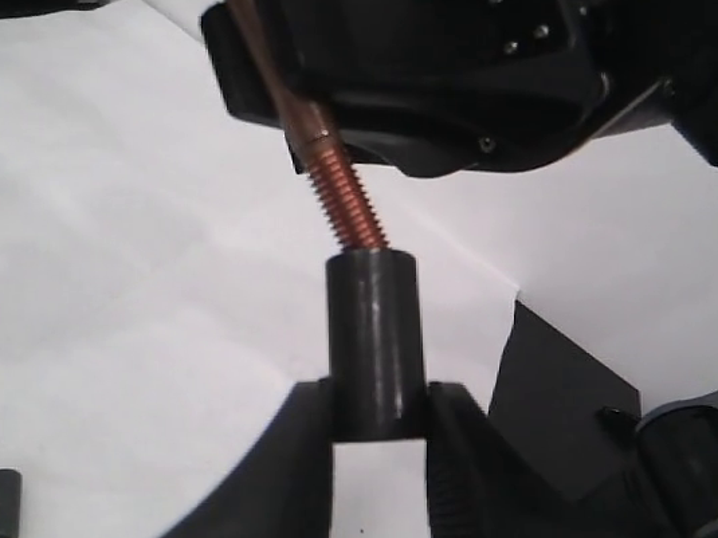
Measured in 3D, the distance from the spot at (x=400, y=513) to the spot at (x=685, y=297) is forty-four centimetres.
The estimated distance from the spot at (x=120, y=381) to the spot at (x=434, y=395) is thirty-eight centimetres.
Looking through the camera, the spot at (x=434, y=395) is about eleven centimetres away.
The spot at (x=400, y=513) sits forty-eight centimetres from the camera.
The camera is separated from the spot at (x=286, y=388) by fifty-one centimetres.
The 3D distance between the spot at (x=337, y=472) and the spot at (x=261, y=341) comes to twelve centimetres.
